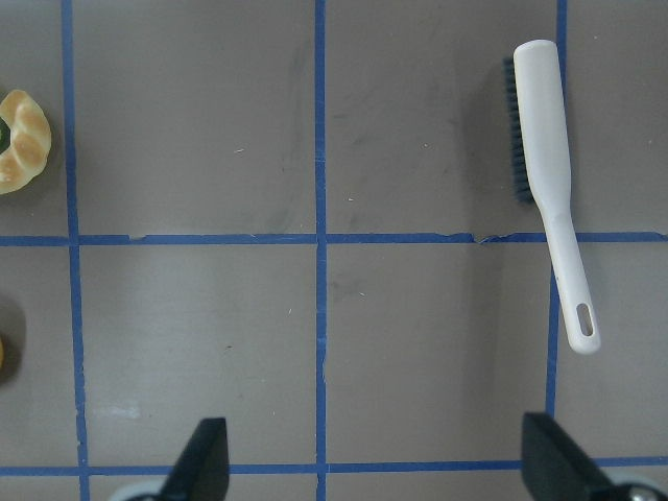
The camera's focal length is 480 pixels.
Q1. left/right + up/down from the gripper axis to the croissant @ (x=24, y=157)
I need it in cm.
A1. left: 30.3, then up: 11.5

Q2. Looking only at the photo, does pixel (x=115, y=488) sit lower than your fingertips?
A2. yes

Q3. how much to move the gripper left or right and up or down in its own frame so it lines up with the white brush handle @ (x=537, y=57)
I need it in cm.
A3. right: 16.5, then up: 20.2

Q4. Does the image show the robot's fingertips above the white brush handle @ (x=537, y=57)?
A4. no

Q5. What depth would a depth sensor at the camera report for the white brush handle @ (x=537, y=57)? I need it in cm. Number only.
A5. 43.4

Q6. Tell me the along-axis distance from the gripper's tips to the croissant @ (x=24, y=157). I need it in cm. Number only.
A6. 29.7

